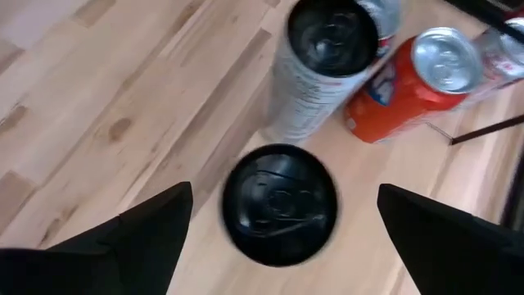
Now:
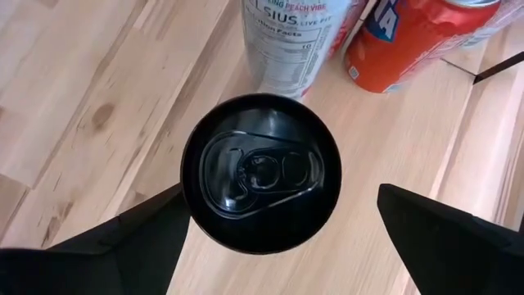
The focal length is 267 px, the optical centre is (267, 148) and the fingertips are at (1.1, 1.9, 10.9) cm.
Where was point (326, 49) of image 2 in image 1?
[334, 107]
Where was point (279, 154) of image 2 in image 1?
[294, 191]
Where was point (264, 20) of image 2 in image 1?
[293, 83]
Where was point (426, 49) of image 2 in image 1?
[413, 117]
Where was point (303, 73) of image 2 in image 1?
[312, 122]
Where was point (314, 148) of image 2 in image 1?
[320, 189]
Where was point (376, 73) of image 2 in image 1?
[370, 127]
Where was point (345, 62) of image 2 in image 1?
[345, 113]
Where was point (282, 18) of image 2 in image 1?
[310, 86]
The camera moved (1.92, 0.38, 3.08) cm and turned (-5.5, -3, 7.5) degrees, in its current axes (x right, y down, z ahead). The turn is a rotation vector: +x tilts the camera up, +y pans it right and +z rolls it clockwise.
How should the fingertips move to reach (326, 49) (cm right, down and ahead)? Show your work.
In image 1: (334, 107)
Lens distortion: small
Without the rotation = (334, 107) rotated by (5.5, 3, -7.5) degrees = (343, 70)
Shift in y = 70 - 49 = 21 px
Pixels from centre = 70 - 148 = -78 px
Depth = (focal length * move down - pixels from centre * move ahead) / shift = (267 * 0.38 - (-78) * 3.08) / 21 = (101.46 - (-240.24)) / 21 = 341.7 / 21 = 16.3 cm
Right of the camera = (x - centre x) * depth / focal length = (326 - 267) * 16.3 / 267 = 3.6 cm
Down from the camera = (y - centre y) * depth / focal length = (49 - 148) * 16.3 / 267 = -6.0 cm
From the fingertips = (right, down, depth) - fingertips = (3.6, -6.0, 16.3) - (1.1, 1.9, 10.9) = (2.5, -7.9, 5.4) cm
Between the fingers? no
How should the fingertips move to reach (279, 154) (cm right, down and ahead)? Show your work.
In image 1: (294, 191)
Lens distortion: small
Without the rotation = (294, 191) rotated by (5.5, 3, -7.5) degrees = (312, 161)
Shift in x = 312 - 279 = 33 px
Pixels from centre = 312 - 267 = 45 px
Depth = (focal length * move right - pixels from centre * move ahead) / shift = (267 * 1.92 - 45 * 3.08) / 33 = (512.64 - 138.6) / 33 = 374.04 / 33 = 11.3 cm
Right of the camera = (x - centre x) * depth / focal length = (279 - 267) * 11.3 / 267 = 0.5 cm
Down from the camera = (y - centre y) * depth / focal length = (154 - 148) * 11.3 / 267 = 0.3 cm
From the fingertips = (right, down, depth) - fingertips = (0.5, 0.3, 11.3) - (1.1, 1.9, 10.9) = (-0.6, -1.6, 0.4) cm
Between the fingers? maybe
